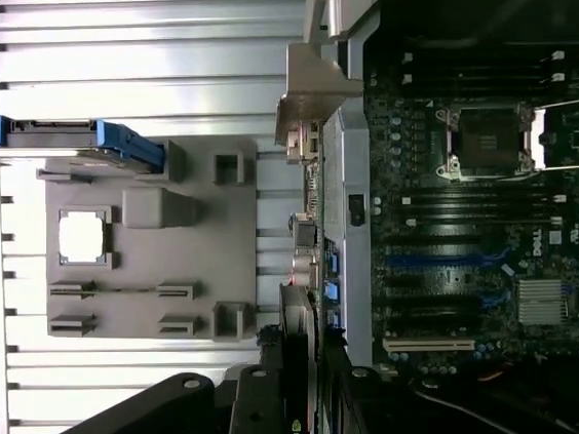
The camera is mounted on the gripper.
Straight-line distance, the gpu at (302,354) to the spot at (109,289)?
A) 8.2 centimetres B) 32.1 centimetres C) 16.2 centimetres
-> B)
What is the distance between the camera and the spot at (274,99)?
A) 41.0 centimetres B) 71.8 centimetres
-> A)
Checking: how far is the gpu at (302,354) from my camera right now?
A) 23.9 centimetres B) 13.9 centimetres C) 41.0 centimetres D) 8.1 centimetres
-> B)
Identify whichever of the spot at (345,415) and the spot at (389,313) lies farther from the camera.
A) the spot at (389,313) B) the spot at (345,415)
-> A)
